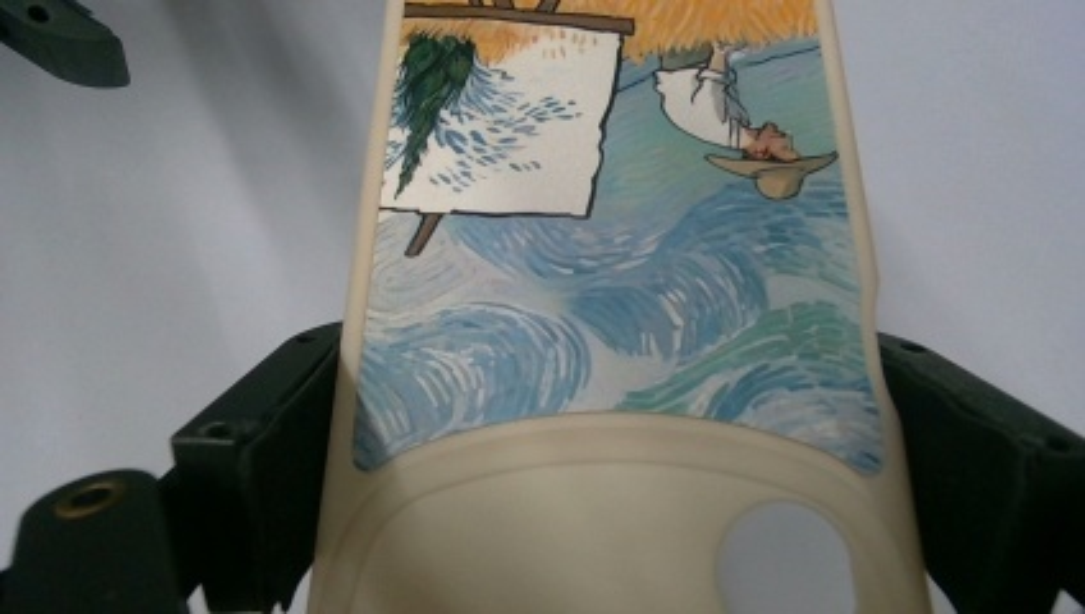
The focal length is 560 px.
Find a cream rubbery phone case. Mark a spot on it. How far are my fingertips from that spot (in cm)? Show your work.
Where the fingertips would meet: pixel (585, 338), depth ≈ 11.2 cm
Cream rubbery phone case: pixel (612, 387), depth ≈ 7.1 cm
Forward = object depth − fingertip depth = 7.1 − 11.2 = -4.1 cm
Right of the fingertips ≈ 0.0 cm
Down from the fingertips ≈ 0.4 cm
Distance = √(forward² + right² + down²) = √((-4.1)² + 0.0² + 0.4²) = 4.1 cm
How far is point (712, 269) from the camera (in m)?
0.071
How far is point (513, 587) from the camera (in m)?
0.066
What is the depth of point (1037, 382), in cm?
16.1
